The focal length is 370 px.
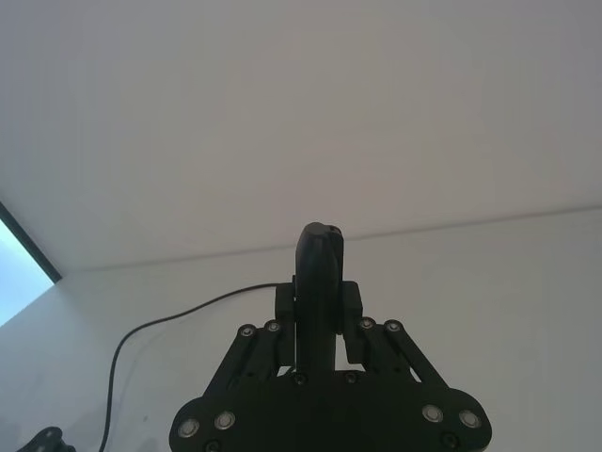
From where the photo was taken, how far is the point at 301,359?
0.161 metres

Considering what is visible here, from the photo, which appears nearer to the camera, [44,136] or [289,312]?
[289,312]

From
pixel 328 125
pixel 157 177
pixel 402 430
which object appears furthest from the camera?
pixel 157 177

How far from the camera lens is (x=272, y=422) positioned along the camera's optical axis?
0.322 ft

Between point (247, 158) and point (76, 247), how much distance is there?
19.92 inches

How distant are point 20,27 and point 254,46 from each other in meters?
0.376

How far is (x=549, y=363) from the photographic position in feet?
1.042

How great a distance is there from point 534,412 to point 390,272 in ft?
0.750

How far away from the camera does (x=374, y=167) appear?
21.49 inches

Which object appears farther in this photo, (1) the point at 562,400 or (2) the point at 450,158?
(2) the point at 450,158

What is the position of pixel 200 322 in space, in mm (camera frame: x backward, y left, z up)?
(-542, 150, -142)

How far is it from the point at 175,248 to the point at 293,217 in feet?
0.904

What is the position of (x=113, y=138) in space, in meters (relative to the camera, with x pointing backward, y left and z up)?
(-0.630, 0.325, 0.149)

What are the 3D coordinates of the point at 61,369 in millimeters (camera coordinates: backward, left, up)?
(-548, 361, -215)

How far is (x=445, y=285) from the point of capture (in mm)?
432

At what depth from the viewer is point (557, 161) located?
47.9cm

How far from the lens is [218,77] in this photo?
1.721 ft

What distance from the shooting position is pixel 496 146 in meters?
0.487

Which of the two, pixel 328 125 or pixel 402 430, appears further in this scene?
pixel 328 125

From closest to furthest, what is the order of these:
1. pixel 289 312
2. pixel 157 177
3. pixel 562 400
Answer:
1. pixel 289 312
2. pixel 562 400
3. pixel 157 177

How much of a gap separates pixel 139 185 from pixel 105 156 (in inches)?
2.97

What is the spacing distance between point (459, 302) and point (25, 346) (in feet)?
2.297

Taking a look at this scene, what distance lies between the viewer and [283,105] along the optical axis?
0.524 meters
